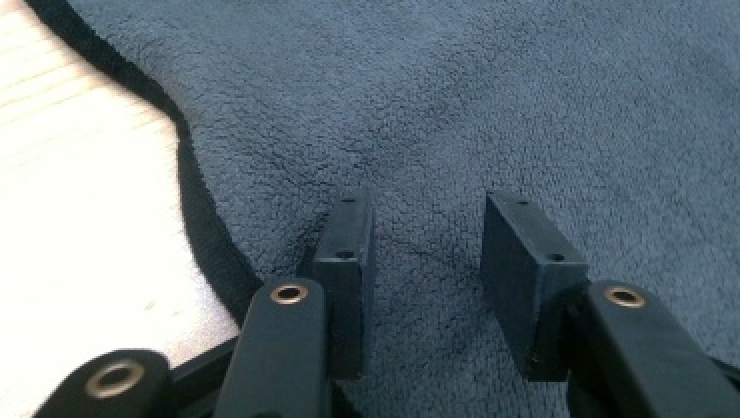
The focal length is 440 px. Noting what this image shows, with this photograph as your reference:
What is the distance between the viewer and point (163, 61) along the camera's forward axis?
0.364 feet

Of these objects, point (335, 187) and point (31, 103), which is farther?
point (31, 103)

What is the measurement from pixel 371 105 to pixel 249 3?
5.4 centimetres

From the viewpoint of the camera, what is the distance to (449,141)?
0.122 m

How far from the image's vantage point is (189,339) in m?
0.103

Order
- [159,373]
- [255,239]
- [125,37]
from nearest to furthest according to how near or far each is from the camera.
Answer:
[159,373] → [255,239] → [125,37]

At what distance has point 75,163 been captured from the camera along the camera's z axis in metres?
0.122

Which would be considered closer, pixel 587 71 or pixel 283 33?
pixel 283 33

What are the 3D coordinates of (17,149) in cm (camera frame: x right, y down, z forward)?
(-9.7, -1.6, 12.2)

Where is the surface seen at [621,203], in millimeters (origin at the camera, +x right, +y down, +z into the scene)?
(69, -2, 117)

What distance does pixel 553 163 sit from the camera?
123mm

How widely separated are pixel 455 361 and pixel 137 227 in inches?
3.39

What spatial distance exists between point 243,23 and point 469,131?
0.073 metres

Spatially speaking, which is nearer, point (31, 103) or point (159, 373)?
point (159, 373)

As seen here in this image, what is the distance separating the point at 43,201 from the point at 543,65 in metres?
0.155

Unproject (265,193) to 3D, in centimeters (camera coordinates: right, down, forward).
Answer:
(-2.4, -0.4, 9.9)

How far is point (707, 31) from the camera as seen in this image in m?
0.167

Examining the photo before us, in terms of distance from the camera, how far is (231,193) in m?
0.098

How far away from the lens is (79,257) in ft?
0.360

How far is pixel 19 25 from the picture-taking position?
14.2cm

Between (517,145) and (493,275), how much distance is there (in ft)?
0.167

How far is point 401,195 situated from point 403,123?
2.3 centimetres

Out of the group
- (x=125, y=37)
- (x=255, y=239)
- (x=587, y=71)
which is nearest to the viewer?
(x=255, y=239)
